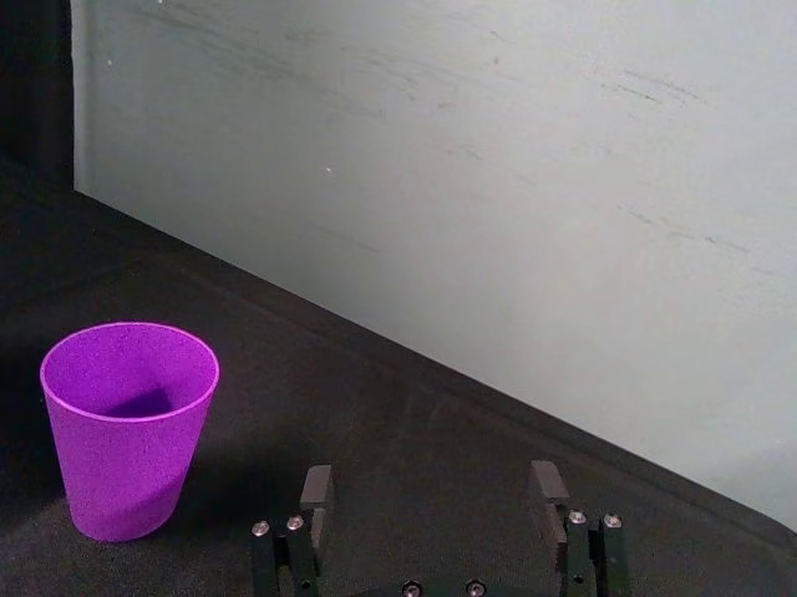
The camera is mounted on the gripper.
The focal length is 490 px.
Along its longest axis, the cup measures 9.9cm.
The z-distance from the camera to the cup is 23.6cm.
